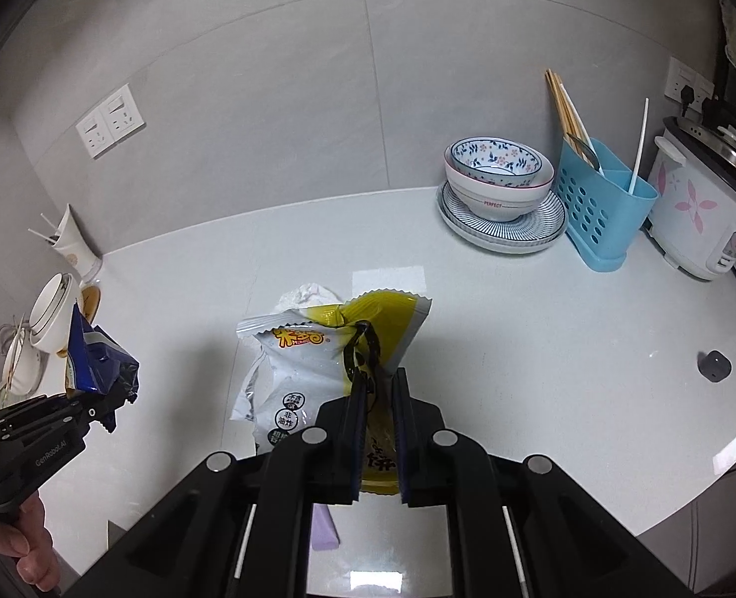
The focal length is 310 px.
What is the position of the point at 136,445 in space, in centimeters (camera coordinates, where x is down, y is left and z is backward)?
(18.7, 30.4, -27.9)

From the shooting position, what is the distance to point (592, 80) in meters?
0.281

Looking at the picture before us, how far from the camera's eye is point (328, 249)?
42.6cm

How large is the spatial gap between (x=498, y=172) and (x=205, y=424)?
0.524m

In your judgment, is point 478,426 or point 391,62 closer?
point 478,426

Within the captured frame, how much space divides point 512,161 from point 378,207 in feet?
0.731

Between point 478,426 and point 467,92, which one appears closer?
point 478,426

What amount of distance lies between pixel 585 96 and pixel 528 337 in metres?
0.395

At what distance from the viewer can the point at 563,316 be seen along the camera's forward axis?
1.009 feet

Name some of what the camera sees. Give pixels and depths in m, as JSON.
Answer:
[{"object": "yellow-and-white snack bag", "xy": [325, 356], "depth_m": 0.124}, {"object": "crumpled tissue", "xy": [305, 294], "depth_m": 0.348}]

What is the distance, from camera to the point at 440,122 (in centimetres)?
38.8

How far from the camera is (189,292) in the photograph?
42.1cm

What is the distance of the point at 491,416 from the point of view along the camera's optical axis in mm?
259

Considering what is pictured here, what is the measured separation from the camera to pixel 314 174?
464 mm

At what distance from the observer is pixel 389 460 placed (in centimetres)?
10.7

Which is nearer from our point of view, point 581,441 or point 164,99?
point 581,441

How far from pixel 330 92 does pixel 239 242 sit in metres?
0.277

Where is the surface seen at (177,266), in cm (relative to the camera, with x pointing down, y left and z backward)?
(-5.9, 34.0, -46.9)
